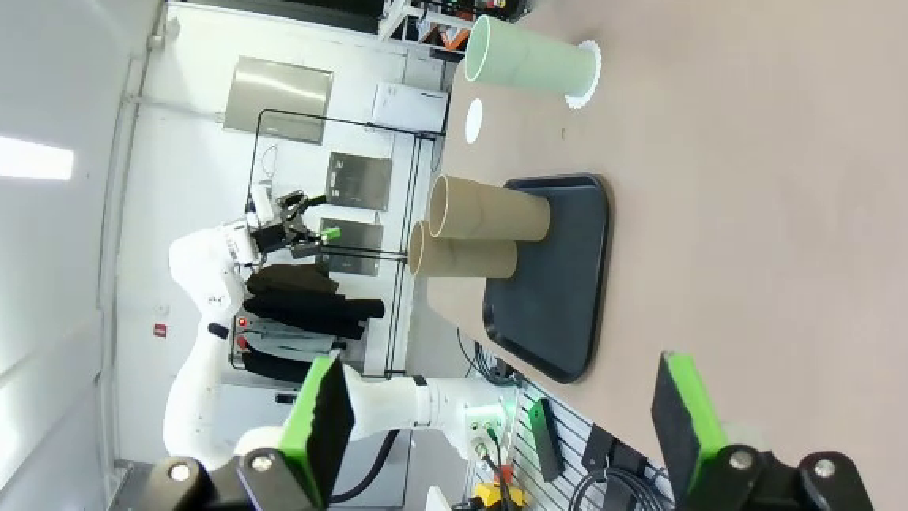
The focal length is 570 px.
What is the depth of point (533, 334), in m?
0.80
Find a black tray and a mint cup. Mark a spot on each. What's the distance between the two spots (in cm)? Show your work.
Black tray: pixel (540, 314), depth ~ 78.6 cm
Mint cup: pixel (505, 56), depth ~ 67.6 cm
Gap in the image plane ~ 33.9 cm
Depth gap = 78.6 - 67.6 = 11.0 cm
Distance = sqrt(gap in the image plane**2 + depth gap**2) = sqrt(33.9**2 + 11.0**2) = 35.6 cm
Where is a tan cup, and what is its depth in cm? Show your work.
Pixel: (465, 208)
Edges: (429, 206), (549, 211)
Size in the image = sqrt((549 - 429)**2 + (211 - 206)**2) = 120 px
True size ~ 17.0 cm
Distance from the camera = focal length * true size / size in the image = 570 * 17.0 / 120 = 80.8 cm
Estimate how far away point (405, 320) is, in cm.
473.2
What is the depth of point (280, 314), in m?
4.25
